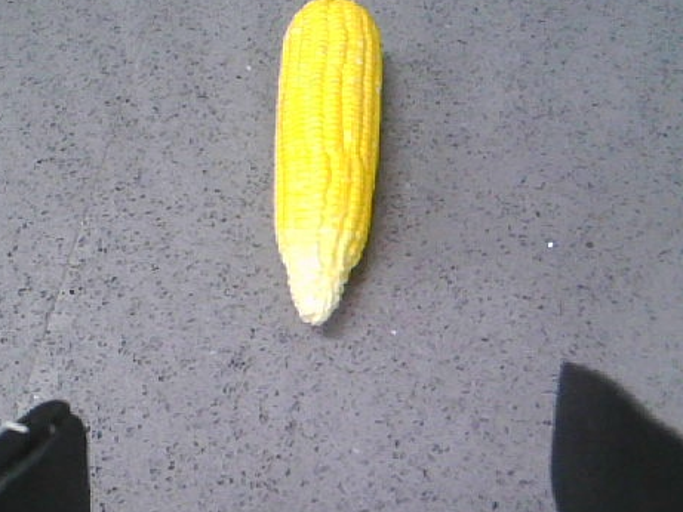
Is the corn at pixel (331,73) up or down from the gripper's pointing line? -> up
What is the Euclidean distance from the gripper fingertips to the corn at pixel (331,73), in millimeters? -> 251 millimeters
